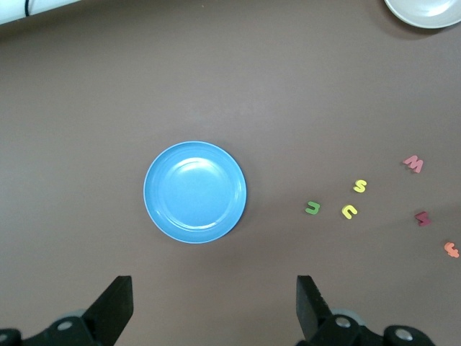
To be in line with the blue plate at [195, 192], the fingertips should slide 6.4 cm left.
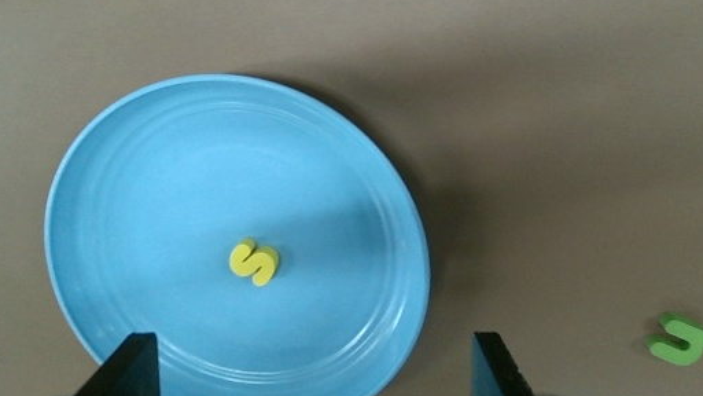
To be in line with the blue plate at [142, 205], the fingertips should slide 10.1 cm left.
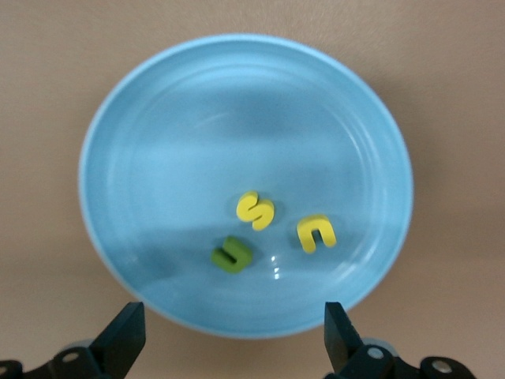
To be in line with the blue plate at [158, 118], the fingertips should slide 4.7 cm left.
